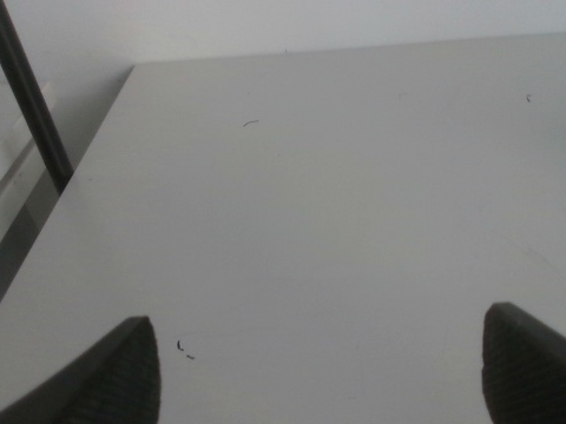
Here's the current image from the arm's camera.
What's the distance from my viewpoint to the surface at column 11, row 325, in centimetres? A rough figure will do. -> 33 cm
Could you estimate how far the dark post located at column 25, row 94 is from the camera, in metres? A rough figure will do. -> 0.42 m
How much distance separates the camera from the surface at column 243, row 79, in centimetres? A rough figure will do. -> 59 cm
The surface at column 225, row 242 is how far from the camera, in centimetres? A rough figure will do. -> 37 cm
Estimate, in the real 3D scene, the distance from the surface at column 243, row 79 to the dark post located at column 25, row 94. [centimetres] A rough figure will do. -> 23 cm
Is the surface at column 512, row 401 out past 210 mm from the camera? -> no
